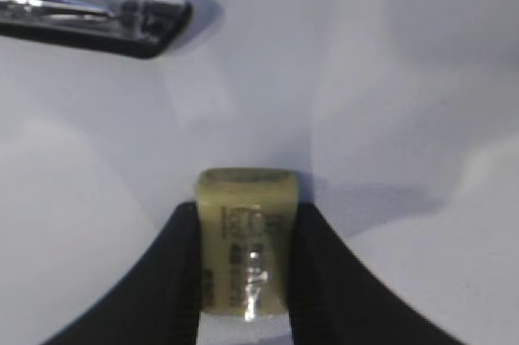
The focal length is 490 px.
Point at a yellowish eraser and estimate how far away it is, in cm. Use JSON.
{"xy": [247, 245], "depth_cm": 10.7}
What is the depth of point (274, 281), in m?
0.111
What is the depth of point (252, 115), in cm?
10.8
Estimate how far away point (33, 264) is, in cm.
12.4
